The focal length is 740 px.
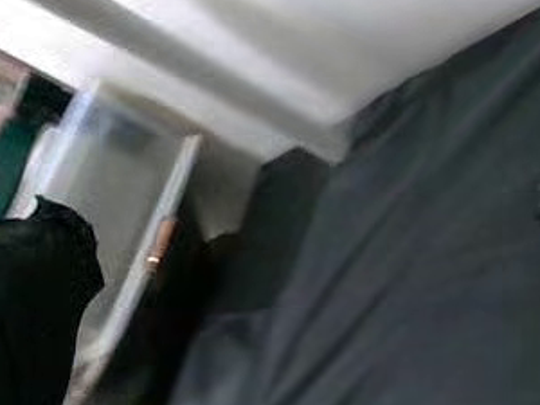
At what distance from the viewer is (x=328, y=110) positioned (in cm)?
82.6

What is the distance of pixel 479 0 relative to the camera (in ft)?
1.981

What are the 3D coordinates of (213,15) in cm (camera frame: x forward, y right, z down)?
(73.3, -5.8, -18.8)

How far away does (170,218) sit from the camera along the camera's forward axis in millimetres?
842

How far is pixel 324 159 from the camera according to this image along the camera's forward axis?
2.648 ft

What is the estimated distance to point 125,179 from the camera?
84.0 cm

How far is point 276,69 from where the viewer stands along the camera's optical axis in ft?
2.585

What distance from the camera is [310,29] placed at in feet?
2.331

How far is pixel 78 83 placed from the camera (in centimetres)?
91.8

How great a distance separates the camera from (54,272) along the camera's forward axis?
0.285 ft

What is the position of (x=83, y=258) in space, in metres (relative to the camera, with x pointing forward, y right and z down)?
(0.096, -0.024, 0.007)
